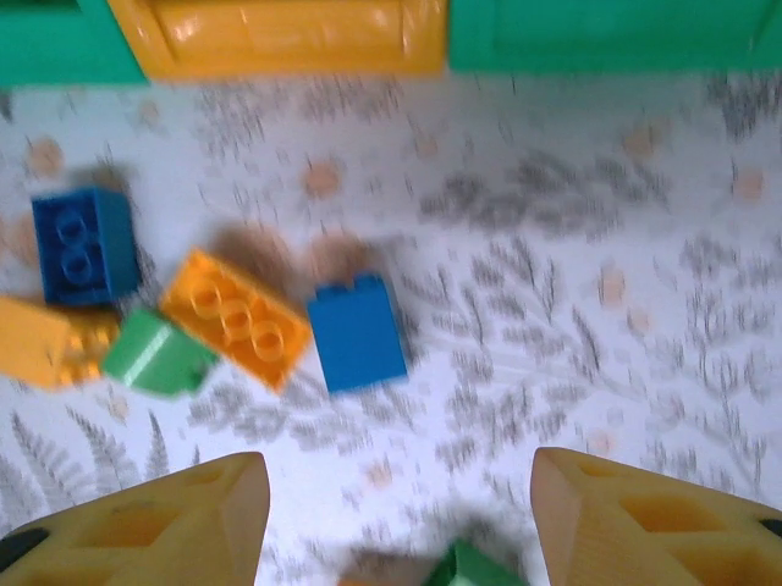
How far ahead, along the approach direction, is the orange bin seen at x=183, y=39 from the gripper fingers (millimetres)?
133 mm
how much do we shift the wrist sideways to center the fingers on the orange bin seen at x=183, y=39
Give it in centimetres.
left 8.0 cm
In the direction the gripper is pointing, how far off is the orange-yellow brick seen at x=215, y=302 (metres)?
0.113 m
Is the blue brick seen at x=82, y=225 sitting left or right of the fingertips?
left
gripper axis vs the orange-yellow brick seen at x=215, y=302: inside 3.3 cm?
no
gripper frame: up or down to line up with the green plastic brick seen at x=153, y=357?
down
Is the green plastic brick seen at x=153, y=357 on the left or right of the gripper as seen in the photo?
left
